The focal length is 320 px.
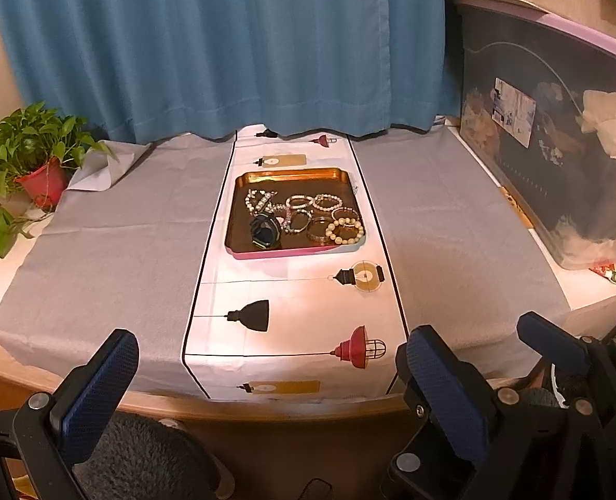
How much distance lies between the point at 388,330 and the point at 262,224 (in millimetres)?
288

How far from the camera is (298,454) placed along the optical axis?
0.757 m

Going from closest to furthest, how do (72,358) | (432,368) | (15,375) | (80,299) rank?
(432,368)
(72,358)
(80,299)
(15,375)

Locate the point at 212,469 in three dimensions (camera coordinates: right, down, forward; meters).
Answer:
(-0.185, 0.468, 0.537)

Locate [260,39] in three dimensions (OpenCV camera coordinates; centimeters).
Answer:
(-10.4, -52.3, 66.6)

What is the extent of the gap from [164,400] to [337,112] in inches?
34.44

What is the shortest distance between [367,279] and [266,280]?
0.165 meters

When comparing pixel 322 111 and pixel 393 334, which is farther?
pixel 322 111

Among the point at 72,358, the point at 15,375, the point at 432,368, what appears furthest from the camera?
the point at 15,375

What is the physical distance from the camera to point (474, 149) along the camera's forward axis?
0.793 m

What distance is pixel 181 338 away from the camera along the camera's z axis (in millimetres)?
442

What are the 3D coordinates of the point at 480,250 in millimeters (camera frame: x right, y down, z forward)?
(329, 3, 545)

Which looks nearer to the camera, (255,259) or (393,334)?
(393,334)

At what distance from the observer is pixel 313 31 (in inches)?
25.71

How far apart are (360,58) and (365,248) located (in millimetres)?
466

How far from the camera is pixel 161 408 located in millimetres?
729

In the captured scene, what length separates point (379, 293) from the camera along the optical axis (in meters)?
0.495

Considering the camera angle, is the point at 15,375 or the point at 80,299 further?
the point at 15,375

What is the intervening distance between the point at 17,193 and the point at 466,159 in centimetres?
127.9

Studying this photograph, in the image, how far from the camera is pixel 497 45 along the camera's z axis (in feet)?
1.722

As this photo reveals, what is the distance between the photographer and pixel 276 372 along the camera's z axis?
0.439 m

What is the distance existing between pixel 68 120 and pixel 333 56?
68.8cm

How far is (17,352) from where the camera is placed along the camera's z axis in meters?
0.439
